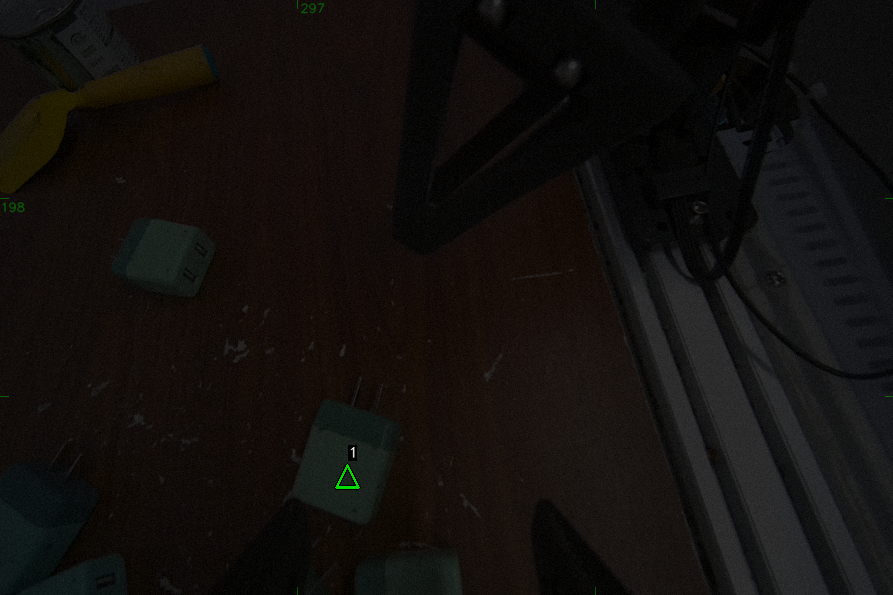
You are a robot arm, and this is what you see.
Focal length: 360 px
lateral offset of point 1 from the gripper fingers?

0.031 m left

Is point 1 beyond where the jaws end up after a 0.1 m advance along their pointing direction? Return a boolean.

false

